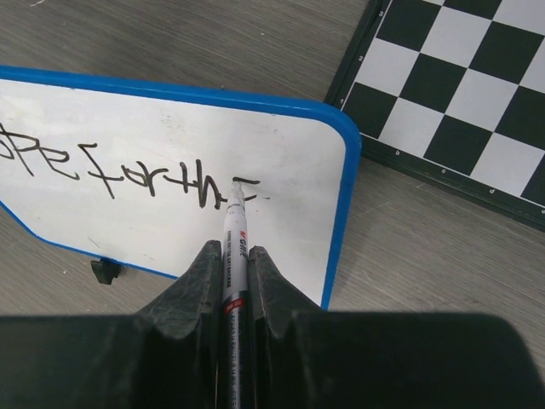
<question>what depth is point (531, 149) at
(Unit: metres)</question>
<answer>Roughly 0.275 m.</answer>
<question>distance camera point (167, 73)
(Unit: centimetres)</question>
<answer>35.2 cm, roughly.</answer>
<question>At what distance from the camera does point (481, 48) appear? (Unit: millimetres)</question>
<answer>The camera is 279 mm from point (481, 48).</answer>
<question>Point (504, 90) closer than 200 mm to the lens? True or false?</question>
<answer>false</answer>
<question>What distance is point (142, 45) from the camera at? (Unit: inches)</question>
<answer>Its depth is about 14.0 in.</answer>
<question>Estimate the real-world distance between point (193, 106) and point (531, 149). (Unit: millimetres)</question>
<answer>Around 245 mm, point to point.</answer>
